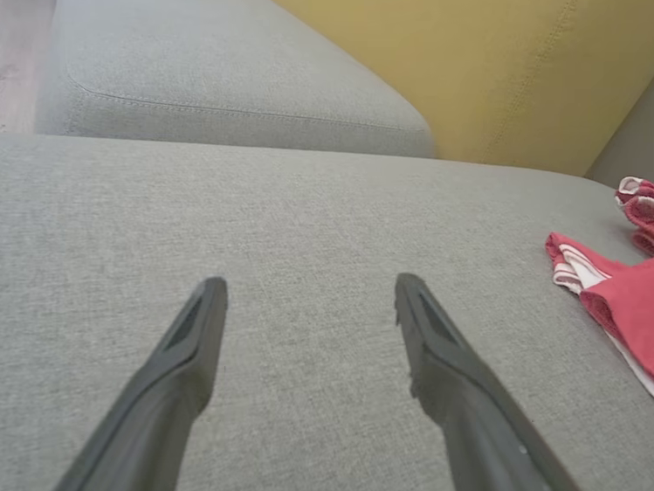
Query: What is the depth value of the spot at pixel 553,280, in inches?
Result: approximately 11.2 in
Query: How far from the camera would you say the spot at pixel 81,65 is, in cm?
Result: approximately 48.6 cm
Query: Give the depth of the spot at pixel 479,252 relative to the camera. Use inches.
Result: approximately 11.2 in
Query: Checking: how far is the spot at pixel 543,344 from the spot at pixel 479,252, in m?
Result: approximately 0.076 m
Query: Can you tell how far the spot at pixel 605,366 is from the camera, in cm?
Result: approximately 23.0 cm
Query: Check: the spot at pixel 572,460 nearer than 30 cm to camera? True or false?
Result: true
